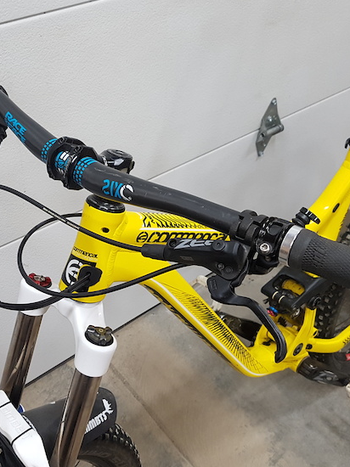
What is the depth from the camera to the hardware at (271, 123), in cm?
144.4
